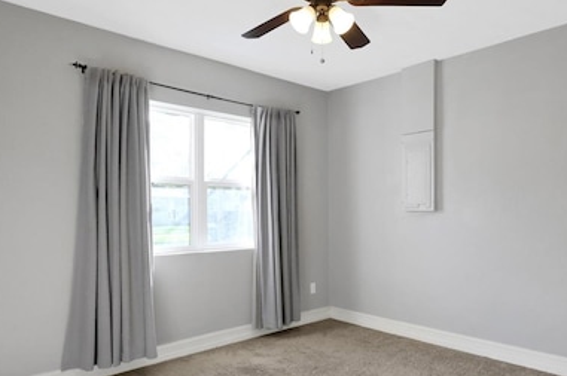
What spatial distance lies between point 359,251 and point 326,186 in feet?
2.85

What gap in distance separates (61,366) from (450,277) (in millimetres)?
3183

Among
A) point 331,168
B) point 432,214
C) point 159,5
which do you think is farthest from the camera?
point 331,168

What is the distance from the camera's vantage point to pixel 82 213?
3.23 m

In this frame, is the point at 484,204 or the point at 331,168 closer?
the point at 484,204

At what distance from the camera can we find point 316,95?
4.96 m

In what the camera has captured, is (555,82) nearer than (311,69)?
Yes

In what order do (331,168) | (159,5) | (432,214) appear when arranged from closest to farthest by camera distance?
(159,5), (432,214), (331,168)

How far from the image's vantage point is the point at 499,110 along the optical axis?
11.5ft

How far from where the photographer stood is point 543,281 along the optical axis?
3.17 meters

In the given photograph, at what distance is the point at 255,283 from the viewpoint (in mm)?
4264

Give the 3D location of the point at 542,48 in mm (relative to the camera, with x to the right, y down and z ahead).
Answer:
(1995, -1068, 3279)

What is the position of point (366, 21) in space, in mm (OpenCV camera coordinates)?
(614, -1199, 3194)

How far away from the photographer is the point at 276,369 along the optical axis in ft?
10.9

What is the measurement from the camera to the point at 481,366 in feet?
10.7

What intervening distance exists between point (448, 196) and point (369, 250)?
3.53 feet

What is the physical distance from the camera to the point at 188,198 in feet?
13.1

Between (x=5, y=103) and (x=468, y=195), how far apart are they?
3.56m

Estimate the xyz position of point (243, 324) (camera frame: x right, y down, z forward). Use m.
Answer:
(-0.38, 1.34, 4.17)

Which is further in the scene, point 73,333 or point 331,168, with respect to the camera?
point 331,168

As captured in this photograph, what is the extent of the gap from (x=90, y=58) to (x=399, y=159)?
2.82 meters

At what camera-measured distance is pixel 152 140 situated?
149 inches

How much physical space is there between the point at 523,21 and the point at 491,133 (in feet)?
2.83
